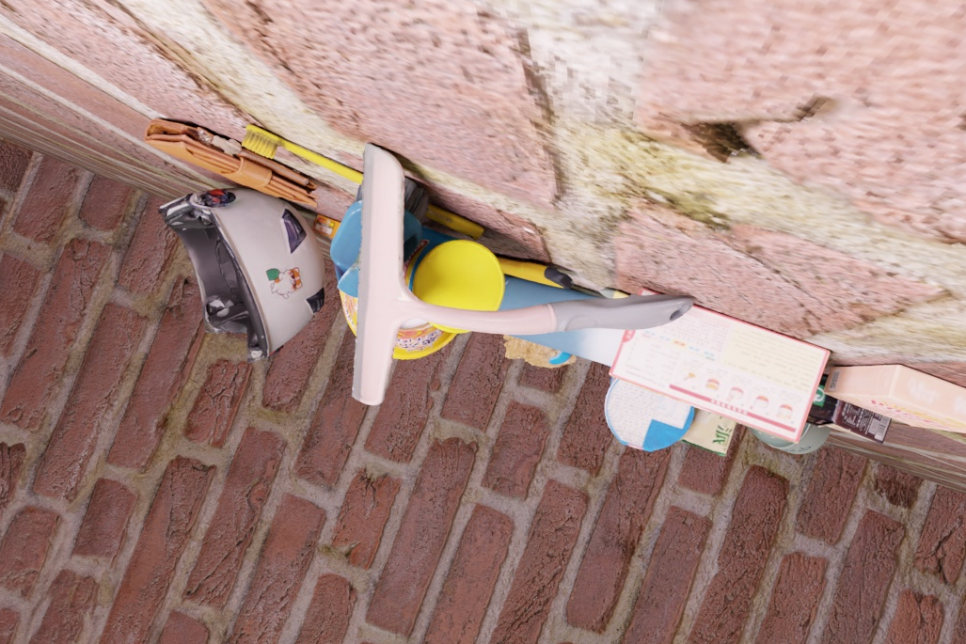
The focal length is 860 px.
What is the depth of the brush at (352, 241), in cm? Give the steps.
Opposite edges: (412, 180), (346, 294)
Actual size parallel to the image plane ≈ 9.7 cm
Size in pixels = sqrt((412 - 346)^2 + (294 - 180)^2) = 132 px
Depth = focal length * actual size / size in pixels = 860 * 9.7 / 132 = 63.2 cm
